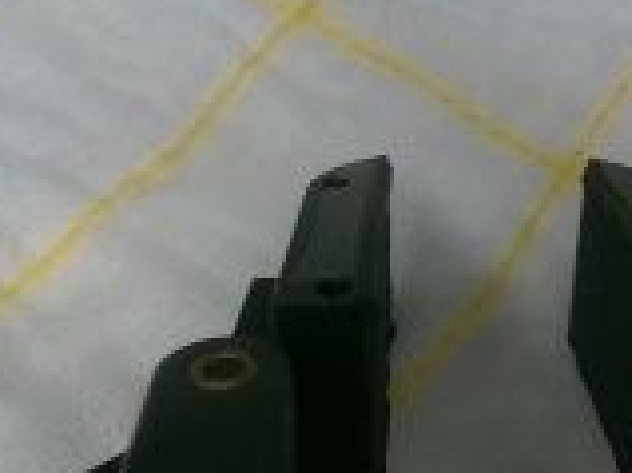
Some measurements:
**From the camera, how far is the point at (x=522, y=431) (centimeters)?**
10.6

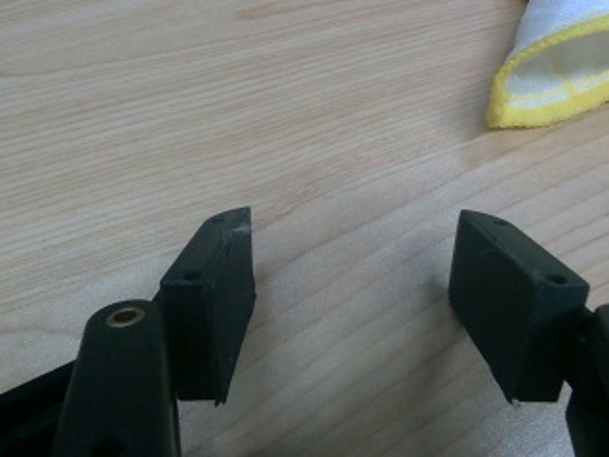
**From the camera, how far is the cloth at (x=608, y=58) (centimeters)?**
14.3

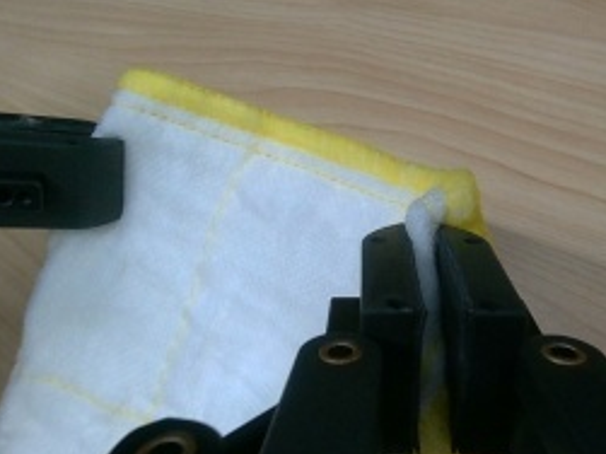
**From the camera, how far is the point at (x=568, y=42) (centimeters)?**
21.8

